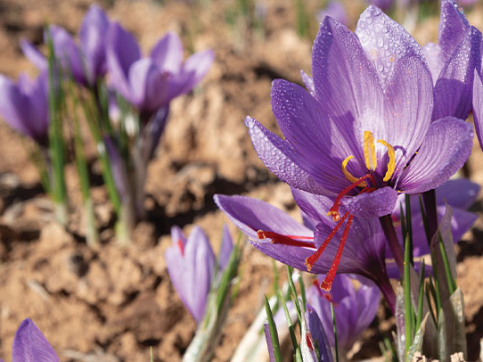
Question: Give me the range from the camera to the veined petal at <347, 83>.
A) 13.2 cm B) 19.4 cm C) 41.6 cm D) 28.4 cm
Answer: B) 19.4 cm

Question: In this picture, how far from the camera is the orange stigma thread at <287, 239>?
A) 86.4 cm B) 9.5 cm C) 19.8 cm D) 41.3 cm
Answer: C) 19.8 cm

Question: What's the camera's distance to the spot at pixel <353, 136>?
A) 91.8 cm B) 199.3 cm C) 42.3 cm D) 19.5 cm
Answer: D) 19.5 cm

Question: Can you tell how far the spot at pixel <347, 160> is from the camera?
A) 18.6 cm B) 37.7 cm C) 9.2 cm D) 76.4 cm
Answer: A) 18.6 cm

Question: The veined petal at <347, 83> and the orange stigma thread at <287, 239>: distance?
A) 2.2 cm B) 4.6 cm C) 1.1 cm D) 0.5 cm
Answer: B) 4.6 cm

